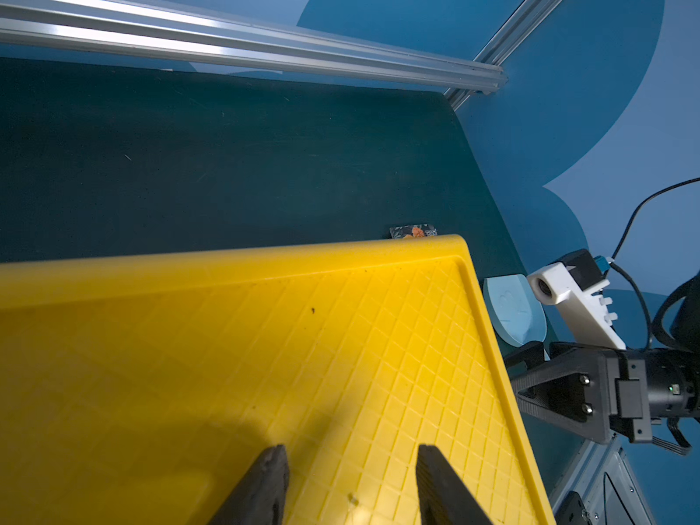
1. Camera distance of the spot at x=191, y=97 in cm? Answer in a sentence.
In camera coordinates, the spot at x=191, y=97 has a depth of 34.4 centimeters.
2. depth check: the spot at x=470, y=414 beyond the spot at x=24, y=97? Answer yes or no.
no
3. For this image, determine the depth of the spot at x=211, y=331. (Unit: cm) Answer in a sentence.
Along the camera's viewing axis, the spot at x=211, y=331 is 9.9 centimeters out.
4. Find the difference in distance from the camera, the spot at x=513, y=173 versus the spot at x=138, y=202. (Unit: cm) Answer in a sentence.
The spot at x=513, y=173 sits deeper in the scene than the spot at x=138, y=202, by 33.1 centimeters.
